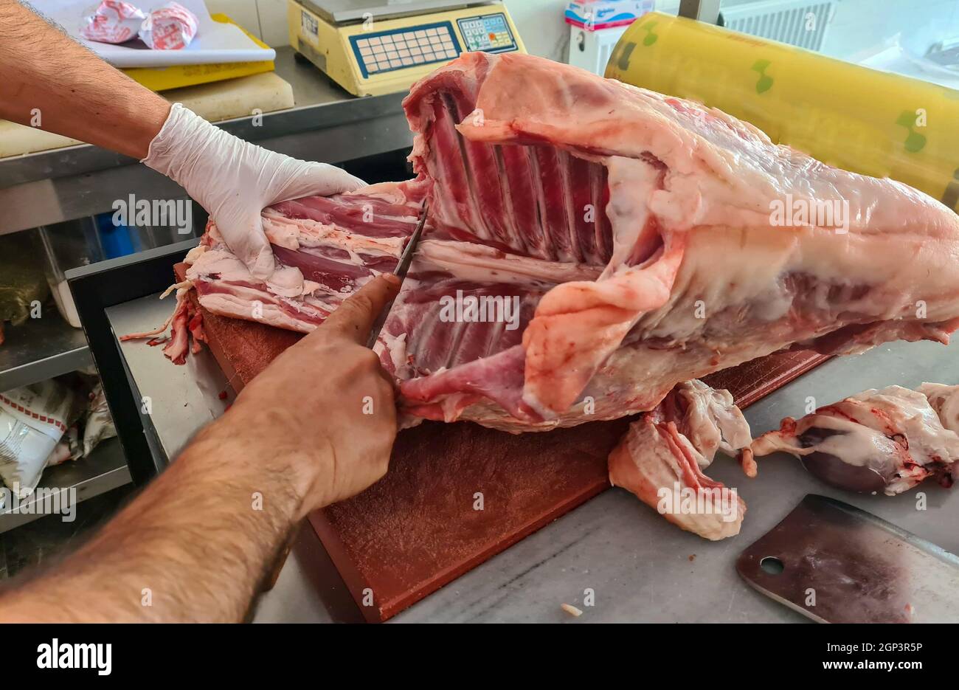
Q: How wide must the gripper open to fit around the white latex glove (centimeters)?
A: 8.3cm
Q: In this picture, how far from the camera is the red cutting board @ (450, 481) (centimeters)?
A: 63.9cm
